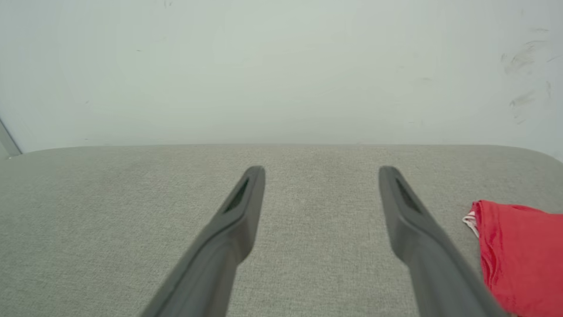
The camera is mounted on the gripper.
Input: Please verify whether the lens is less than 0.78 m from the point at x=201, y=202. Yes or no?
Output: Yes
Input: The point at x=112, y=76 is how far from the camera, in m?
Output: Approx. 0.758 m
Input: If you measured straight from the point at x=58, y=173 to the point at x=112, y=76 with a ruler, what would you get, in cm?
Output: Approx. 32.3 cm
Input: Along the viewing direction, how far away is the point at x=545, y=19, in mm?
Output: Approx. 473 mm
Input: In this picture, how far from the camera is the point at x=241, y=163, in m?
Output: Approx. 0.478 m
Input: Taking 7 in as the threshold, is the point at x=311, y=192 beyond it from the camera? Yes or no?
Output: Yes
